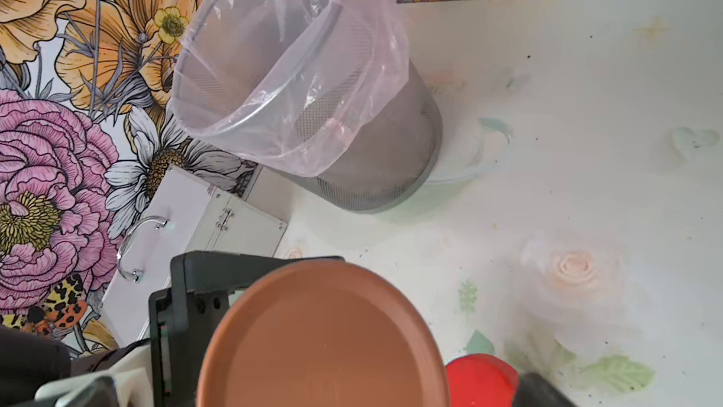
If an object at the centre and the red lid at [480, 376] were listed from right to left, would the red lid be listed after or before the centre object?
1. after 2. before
2.
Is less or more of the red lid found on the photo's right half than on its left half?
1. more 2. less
1.
